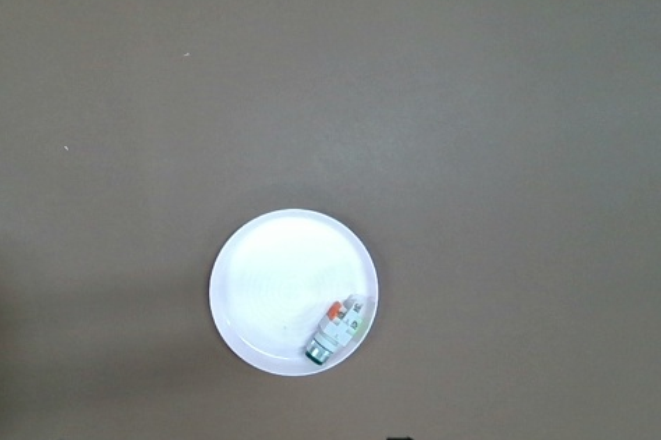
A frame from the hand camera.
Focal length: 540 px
If someone subtracted the length of the component seen at 336,327 from the length of the plate seen at 272,273 and got a positive number, did they make an error? Answer: No.
For a product photo, which of the plate seen at 272,273 or the component seen at 336,327 would fit in the smaller light tent? Answer: The component.
